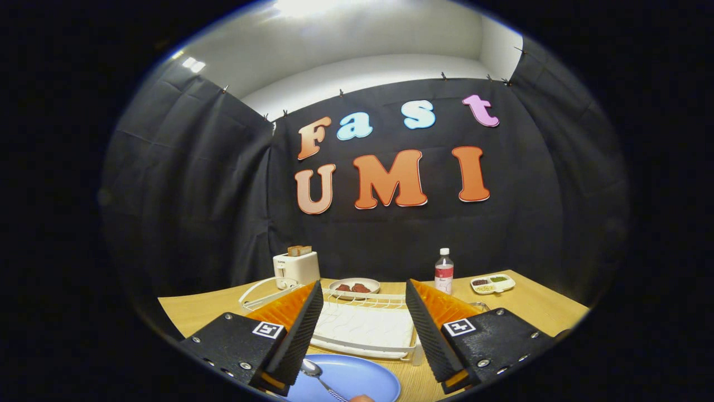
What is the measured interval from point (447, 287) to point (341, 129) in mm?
1049

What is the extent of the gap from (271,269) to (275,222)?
1.163 ft

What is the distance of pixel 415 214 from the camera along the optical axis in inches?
31.55

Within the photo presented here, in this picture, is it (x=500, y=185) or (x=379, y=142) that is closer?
(x=500, y=185)

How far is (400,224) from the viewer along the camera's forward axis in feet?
2.691

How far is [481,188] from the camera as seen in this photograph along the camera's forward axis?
0.703 m

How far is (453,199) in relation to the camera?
74.7 cm

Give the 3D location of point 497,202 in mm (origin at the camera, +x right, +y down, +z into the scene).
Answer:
(616, -28, 671)

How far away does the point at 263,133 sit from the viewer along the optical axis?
1.140 m

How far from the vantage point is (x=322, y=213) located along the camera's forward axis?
96.9 cm

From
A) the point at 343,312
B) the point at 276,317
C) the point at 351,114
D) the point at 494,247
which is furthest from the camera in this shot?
the point at 351,114

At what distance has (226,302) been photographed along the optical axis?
432 mm

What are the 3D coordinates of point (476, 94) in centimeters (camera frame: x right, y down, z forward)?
(68.7, -78.4, 71.9)

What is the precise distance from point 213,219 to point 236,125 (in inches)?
29.30

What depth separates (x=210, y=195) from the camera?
2.525 feet

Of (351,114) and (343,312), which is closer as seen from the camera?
(343,312)

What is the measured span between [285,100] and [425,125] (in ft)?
4.219

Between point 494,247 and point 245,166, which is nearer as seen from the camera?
point 494,247

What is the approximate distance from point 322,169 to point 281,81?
1.568 meters

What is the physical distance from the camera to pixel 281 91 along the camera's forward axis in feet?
4.396

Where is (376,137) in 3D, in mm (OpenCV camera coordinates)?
(74, -432, 908)

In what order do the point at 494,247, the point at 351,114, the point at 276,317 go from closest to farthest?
the point at 276,317
the point at 494,247
the point at 351,114

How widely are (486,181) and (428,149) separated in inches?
12.95
